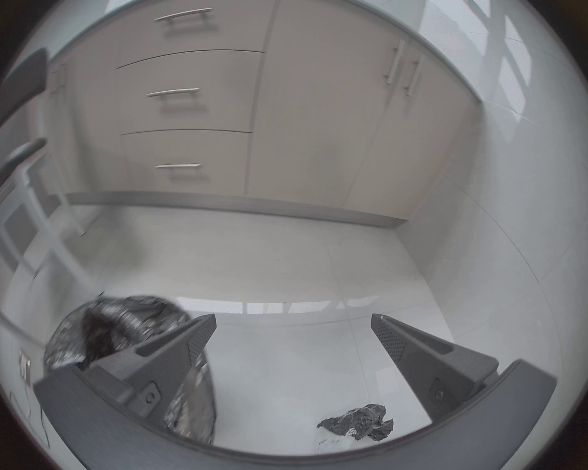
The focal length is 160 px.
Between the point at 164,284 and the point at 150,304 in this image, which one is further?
the point at 164,284

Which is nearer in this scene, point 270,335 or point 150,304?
point 150,304

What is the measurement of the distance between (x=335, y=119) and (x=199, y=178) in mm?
475

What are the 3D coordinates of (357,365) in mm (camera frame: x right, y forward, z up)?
(170, 345, -347)

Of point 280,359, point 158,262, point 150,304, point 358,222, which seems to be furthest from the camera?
point 358,222

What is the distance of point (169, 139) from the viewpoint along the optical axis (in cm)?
37.7

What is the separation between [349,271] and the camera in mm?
580

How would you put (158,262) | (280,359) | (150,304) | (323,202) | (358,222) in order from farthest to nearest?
(358,222)
(323,202)
(158,262)
(280,359)
(150,304)

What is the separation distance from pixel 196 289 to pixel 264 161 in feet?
1.43

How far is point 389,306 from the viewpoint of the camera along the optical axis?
1.650 feet

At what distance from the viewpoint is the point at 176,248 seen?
474mm

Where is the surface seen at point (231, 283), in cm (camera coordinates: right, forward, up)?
(-17.9, 44.3, -14.1)

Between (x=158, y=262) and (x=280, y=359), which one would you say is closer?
(x=280, y=359)

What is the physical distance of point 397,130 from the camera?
431 millimetres

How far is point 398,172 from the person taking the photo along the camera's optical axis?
0.55 m

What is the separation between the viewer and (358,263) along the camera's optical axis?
0.62 meters

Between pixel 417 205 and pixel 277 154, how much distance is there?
698 mm

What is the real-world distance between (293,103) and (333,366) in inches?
27.41

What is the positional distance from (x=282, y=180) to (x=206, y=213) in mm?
352

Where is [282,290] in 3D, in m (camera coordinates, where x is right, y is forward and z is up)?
(-0.035, 0.467, -0.163)

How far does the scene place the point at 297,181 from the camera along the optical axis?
550 millimetres

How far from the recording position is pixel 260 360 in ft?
1.04

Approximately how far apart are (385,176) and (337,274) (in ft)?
1.35
